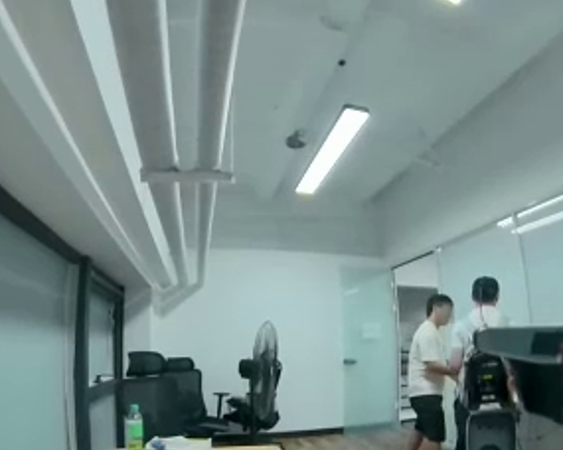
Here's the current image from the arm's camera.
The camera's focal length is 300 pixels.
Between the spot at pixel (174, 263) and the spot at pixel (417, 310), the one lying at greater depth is the spot at pixel (417, 310).
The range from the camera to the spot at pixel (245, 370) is 2.00 m.
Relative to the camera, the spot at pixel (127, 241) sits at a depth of 1.68 m.
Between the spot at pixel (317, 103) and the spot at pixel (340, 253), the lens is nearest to the spot at pixel (317, 103).
